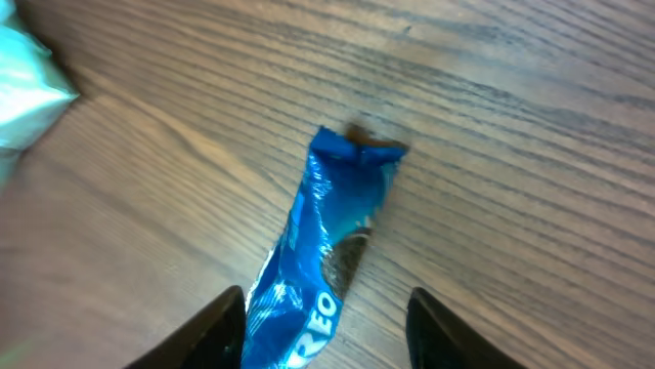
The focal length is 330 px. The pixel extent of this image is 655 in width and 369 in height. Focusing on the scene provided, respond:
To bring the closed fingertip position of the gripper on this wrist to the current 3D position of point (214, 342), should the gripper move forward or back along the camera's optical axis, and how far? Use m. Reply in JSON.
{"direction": "back", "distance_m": 0.025}

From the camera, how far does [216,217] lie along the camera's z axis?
217mm

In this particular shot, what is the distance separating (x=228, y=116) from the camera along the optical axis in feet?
0.648

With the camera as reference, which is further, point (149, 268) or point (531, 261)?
point (149, 268)

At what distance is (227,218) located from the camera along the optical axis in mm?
215

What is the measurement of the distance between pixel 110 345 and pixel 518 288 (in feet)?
1.008

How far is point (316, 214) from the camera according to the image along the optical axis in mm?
142

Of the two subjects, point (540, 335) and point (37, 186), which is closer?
point (540, 335)

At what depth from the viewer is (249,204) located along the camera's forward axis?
0.208m

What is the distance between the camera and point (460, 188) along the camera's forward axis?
0.173 metres

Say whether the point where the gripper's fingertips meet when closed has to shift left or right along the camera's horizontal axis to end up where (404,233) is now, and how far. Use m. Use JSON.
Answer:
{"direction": "right", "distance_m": 0.045}

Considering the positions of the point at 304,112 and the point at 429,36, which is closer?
the point at 429,36

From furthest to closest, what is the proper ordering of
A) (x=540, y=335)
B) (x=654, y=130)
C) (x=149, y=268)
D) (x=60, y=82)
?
(x=149, y=268)
(x=60, y=82)
(x=540, y=335)
(x=654, y=130)

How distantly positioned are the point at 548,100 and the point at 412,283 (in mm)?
117

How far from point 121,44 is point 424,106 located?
18.7 centimetres

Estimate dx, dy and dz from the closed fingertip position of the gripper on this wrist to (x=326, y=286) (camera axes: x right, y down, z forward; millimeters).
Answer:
(1, 11, 52)

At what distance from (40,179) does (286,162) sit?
201 millimetres

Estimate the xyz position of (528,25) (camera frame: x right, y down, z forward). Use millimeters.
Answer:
(93, -72, 149)

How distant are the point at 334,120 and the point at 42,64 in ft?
0.582

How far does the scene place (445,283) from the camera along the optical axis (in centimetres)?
18.7

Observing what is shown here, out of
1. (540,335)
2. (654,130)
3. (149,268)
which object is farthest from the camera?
(149,268)

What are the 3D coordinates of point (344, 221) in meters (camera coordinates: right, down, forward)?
(0.009, 0.017, 0.145)

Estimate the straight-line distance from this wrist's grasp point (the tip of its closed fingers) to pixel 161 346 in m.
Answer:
0.045

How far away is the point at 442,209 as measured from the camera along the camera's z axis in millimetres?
178

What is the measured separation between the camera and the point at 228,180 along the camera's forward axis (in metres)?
0.208

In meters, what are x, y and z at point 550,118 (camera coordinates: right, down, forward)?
(0.107, -0.031, 0.156)

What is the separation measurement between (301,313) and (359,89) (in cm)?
11.4
